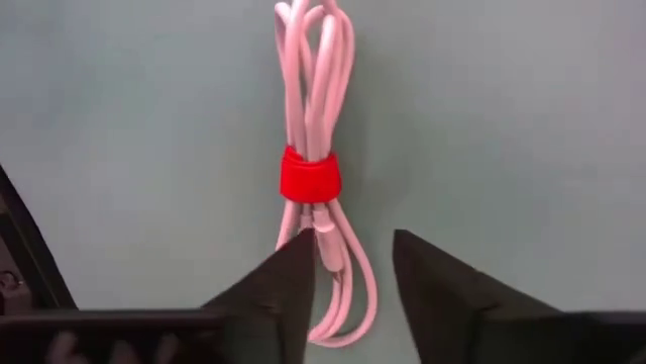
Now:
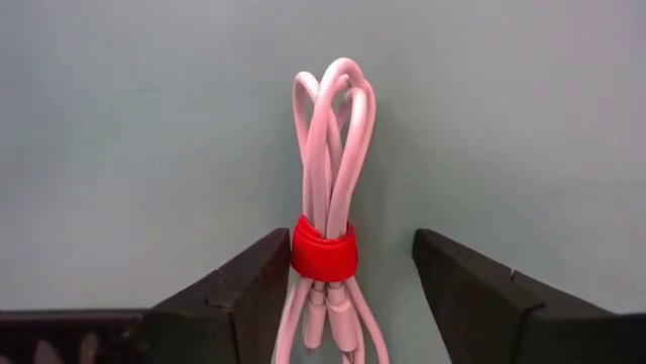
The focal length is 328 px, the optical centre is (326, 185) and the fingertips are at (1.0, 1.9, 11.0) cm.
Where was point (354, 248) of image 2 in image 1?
[337, 173]
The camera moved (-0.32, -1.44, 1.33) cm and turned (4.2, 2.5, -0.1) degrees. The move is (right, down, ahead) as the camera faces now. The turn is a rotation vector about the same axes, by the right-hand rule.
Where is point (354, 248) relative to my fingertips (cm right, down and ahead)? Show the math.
Same point in image 1: (337, 173)
Lens distortion: small
With the camera's turn undone = (337, 173) rotated by (-4.2, -2.5, 0.1) degrees = (323, 197)
Disparity in y = 197 − 248 = -51 px
Pixels from centre = 197 − 185 = 12 px
Depth = (focal length × move down − pixels from centre × move ahead) ÷ disparity = (328 × (-1.44) − 12 × 1.33) ÷ (-51) = (-472.32 − 15.96) ÷ (-51) = -488.28 ÷ (-51) = 9.6 cm
Right of the camera = (x − centre x) × depth ÷ focal length = (354 − 326) × 9.6 ÷ 328 = 0.8 cm
Down from the camera = (y − centre y) × depth ÷ focal length = (248 − 185) × 9.6 ÷ 328 = 1.8 cm
Offset = (right, down, depth) − fingertips = (0.8, 1.8, 9.6) − (1.0, 1.9, 11.0) = (-0.2, -0.1, -1.4) cm
Would the fingertips close on that exact spot? yes
